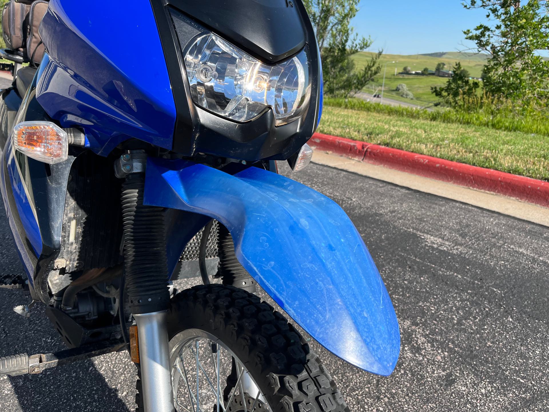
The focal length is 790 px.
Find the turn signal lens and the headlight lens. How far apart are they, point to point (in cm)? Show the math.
Turn signal lens: pixel (41, 141), depth ≈ 133.1 cm
Headlight lens: pixel (246, 82), depth ≈ 124.3 cm
Offset across the image ≈ 35.9 cm
Depth offset = 133.1 − 124.3 = 8.8 cm
Total distance = √(offset across the image² + depth offset²) = √(35.9² + 8.8²) = 37.0 cm
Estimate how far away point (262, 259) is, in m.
1.127
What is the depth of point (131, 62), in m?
1.229
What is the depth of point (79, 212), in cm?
149.3
